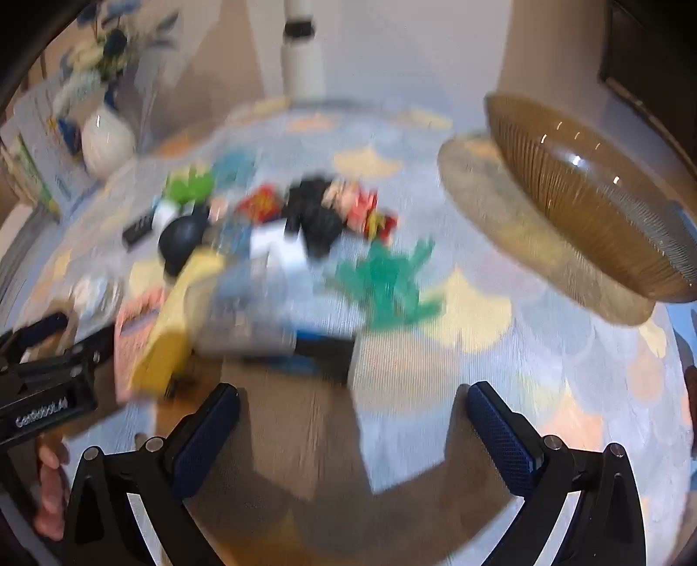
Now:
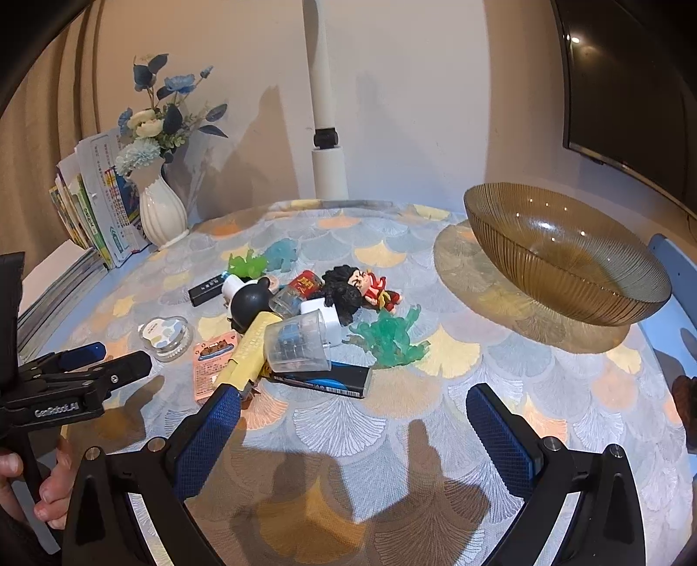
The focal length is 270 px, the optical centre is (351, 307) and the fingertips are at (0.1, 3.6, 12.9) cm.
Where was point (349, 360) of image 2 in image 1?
[323, 325]
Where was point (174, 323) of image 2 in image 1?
[99, 283]
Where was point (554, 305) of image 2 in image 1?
[590, 253]
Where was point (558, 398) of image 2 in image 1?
[598, 387]
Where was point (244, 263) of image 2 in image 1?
[184, 187]
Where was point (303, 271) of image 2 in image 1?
[261, 184]
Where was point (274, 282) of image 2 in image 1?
[220, 207]
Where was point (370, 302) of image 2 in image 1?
[355, 229]
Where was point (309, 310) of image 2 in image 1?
[261, 247]
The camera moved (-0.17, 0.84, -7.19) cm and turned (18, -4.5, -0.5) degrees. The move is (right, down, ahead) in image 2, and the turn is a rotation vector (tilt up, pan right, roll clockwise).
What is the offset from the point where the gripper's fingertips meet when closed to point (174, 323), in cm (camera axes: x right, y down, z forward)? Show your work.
In image 1: (99, 283)
Lens distortion: too large to triangulate
Estimated depth ≈ 21.5 cm
Right of the camera ≈ -16.8 cm
Down from the camera ≈ 1.4 cm
Offset = (right, down, depth) - fingertips = (-16.8, 1.4, 21.5) - (0.1, 3.6, 12.9) = (-16.9, -2.2, 8.6) cm
Between the fingers? no
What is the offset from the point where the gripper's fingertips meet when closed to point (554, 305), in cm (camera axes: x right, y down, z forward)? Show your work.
In image 1: (590, 253)
Lens distortion: too large to triangulate
Estimated depth ≈ 17.6 cm
Right of the camera ≈ 16.7 cm
Down from the camera ≈ -0.2 cm
Offset = (right, down, depth) - fingertips = (16.7, -0.2, 17.6) - (0.1, 3.6, 12.9) = (16.6, -3.8, 4.7) cm
Between the fingers? no
